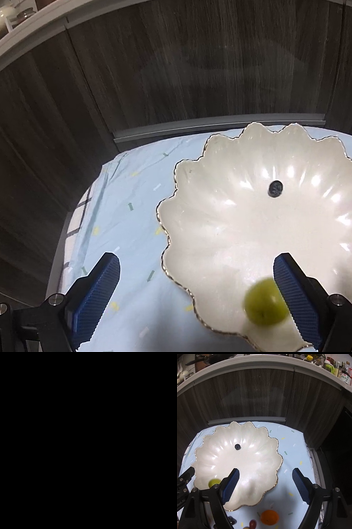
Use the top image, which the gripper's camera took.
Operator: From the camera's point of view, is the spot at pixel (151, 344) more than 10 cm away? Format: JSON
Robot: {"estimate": true}
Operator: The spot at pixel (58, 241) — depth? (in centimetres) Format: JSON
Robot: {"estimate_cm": 79.2}
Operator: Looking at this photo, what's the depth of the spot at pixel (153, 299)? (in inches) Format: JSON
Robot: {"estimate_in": 8.8}
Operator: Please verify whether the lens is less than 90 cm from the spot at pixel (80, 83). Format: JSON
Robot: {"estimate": true}
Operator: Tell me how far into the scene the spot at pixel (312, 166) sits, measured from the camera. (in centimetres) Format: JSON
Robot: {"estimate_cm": 26.8}
